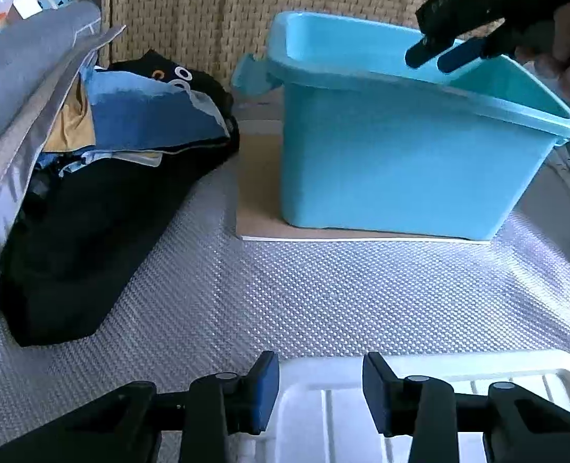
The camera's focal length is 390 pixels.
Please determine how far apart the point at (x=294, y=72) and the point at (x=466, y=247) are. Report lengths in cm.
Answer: About 23.3cm
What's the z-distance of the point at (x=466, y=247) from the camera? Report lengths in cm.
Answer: About 34.5cm
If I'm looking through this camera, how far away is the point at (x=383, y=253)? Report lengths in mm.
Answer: About 329mm
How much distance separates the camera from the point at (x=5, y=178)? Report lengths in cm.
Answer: About 26.2cm
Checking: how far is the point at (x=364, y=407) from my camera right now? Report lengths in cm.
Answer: About 21.1cm
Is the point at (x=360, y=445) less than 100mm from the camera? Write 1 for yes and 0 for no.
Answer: 0
